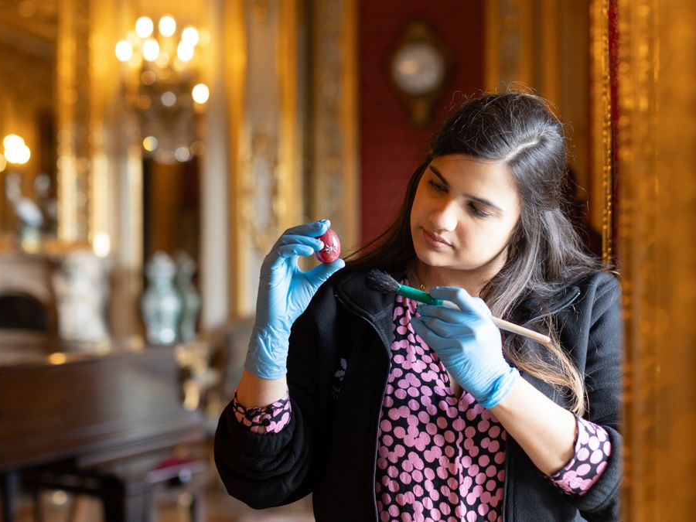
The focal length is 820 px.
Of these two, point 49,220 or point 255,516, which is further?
point 49,220

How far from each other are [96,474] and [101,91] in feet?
11.9

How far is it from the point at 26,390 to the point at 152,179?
335 cm

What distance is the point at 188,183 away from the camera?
5.84 meters

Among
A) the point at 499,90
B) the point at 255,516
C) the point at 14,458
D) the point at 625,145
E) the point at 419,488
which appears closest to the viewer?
the point at 625,145

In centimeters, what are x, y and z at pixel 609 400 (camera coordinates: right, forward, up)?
(37, 115, -20)

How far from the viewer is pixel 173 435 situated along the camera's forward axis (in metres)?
3.24

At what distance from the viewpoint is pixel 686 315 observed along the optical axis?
20.6 inches

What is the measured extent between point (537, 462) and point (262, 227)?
475 cm

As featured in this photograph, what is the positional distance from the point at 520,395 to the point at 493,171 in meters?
0.32

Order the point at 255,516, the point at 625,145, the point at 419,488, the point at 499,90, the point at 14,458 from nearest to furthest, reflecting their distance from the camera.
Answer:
the point at 625,145 < the point at 419,488 < the point at 14,458 < the point at 255,516 < the point at 499,90

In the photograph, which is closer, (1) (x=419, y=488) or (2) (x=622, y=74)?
(2) (x=622, y=74)

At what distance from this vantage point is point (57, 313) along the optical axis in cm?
559

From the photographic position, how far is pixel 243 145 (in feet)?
18.6

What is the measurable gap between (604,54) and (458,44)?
16.1 feet

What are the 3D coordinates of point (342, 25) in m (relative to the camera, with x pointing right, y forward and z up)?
(-0.04, 5.78, 1.66)

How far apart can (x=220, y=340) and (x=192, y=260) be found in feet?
2.02

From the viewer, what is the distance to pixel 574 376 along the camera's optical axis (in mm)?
1125

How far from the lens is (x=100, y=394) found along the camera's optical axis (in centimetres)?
297

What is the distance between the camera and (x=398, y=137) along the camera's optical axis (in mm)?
5841

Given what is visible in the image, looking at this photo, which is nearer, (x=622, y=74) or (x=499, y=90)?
(x=622, y=74)

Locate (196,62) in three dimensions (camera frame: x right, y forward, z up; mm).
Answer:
(-1031, 5586, 1355)

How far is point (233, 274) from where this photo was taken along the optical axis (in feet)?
18.8
